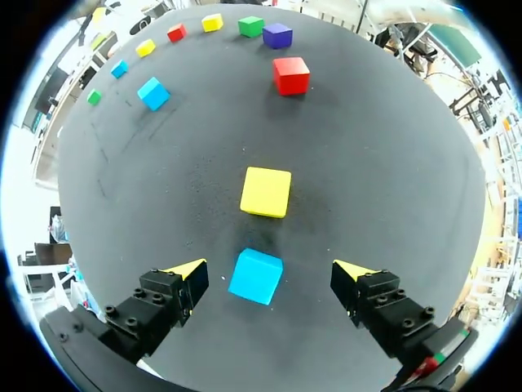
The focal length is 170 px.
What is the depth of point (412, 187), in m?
0.134
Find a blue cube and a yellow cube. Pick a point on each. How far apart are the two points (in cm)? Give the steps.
Blue cube: at (258, 271), depth ~ 10.3 cm
Yellow cube: at (267, 185), depth ~ 11.2 cm
Offset in the image plane ~ 5.5 cm
Depth offset = 11.2 - 10.3 = 0.9 cm
Total distance = sqrt(offset in the image plane**2 + depth offset**2) = sqrt(5.5**2 + 0.9**2) = 5.6 cm
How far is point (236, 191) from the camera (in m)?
0.143
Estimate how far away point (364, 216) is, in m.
0.134
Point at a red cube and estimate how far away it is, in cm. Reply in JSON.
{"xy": [290, 69], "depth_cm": 12.6}
